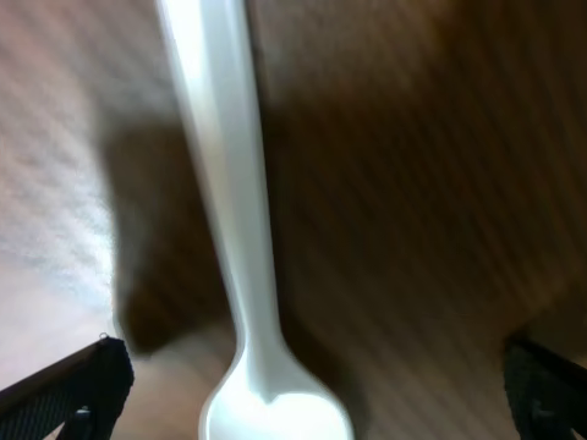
Prompt: Give the depth of the surface at (497, 201) relative to the camera.
Response: Around 7 centimetres.

Prompt: How far does the camera sit from the surface at (460, 260)?
Response: Looks like 8 centimetres.

Prompt: Depth comparison between the surface at (159, 422) and the surface at (448, 67): which is farther?
Response: The surface at (159, 422) lies farther out.

Prompt: As seen in the photo, which lies farther from the camera: the surface at (165, 302) or the surface at (448, 73)?
Response: The more distant is the surface at (165, 302).

Prompt: What's the camera's distance to the surface at (254, 270)?
Response: It's roughly 8 centimetres from the lens.

